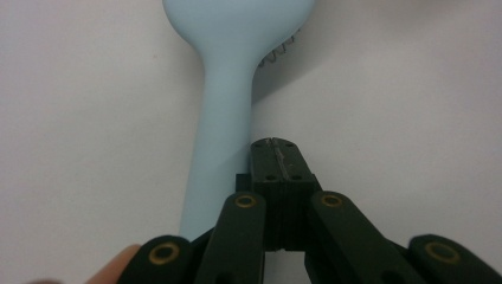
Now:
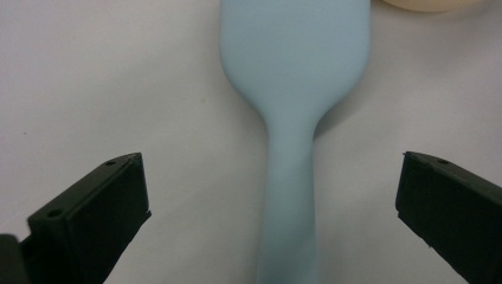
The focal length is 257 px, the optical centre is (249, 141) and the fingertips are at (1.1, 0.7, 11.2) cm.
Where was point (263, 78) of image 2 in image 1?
[202, 15]
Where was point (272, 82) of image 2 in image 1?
[212, 19]
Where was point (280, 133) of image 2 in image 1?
[216, 72]
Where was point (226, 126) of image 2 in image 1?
[176, 82]
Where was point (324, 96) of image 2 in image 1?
[266, 33]
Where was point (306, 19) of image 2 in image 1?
out of view
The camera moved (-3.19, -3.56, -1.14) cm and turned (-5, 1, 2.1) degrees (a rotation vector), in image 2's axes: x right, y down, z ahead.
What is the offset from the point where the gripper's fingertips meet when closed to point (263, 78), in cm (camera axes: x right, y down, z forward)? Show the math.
Same point in image 1: (202, 15)
Lens distortion: small
Without the rotation = (202, 15) rotated by (5, -1, -2.1) degrees = (190, -13)
Disparity in y = -13 - 78 = -91 px
Pixels from centre = -13 - 141 = -154 px
Depth = (focal length * move down - pixels from centre * move ahead) / disparity = (257 * (-3.56) - (-154) * (-1.14)) / (-91) = (-914.92 - 175.56) / (-91) = -1090.48 / (-91) = 12.0 cm
Right of the camera = (x - centre x) * depth / focal length = (263 - 249) * 12.0 / 257 = 0.7 cm
Down from the camera = (y - centre y) * depth / focal length = (78 - 141) * 12.0 / 257 = -2.9 cm
Offset = (right, down, depth) - fingertips = (0.7, -2.9, 12.0) - (1.1, 0.7, 11.2) = (-0.4, -3.6, 0.8) cm
Between the fingers? no
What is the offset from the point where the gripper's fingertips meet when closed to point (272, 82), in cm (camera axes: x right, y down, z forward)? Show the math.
Same point in image 1: (212, 19)
Lens distortion: small
Without the rotation = (212, 19) rotated by (5, -1, -2.1) degrees = (200, -9)
Disparity in y = -9 - 82 = -91 px
Pixels from centre = -9 - 141 = -150 px
Depth = (focal length * move down - pixels from centre * move ahead) / disparity = (257 * (-3.56) - (-150) * (-1.14)) / (-91) = (-914.92 - 171) / (-91) = -1085.92 / (-91) = 11.9 cm
Right of the camera = (x - centre x) * depth / focal length = (272 - 249) * 11.9 / 257 = 1.1 cm
Down from the camera = (y - centre y) * depth / focal length = (82 - 141) * 11.9 / 257 = -2.7 cm
Offset = (right, down, depth) - fingertips = (1.1, -2.7, 11.9) - (1.1, 0.7, 11.2) = (0.0, -3.4, 0.7) cm
Between the fingers? no
